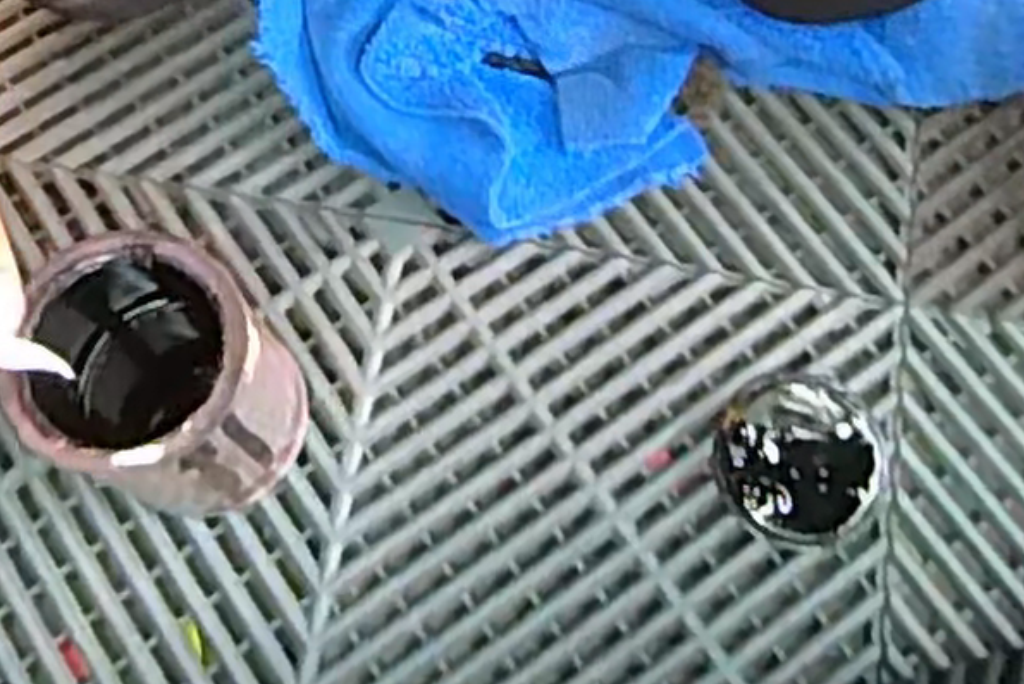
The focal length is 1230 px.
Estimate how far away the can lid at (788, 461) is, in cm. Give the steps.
Edge pixels: (711, 461), (886, 461)
Real size ≈ 6.5 cm
Apparent size = 886 - 711 = 175 px
Distance from the camera = focal length * real size / apparent size = 1230 * 6.5 / 175 = 45.7 cm
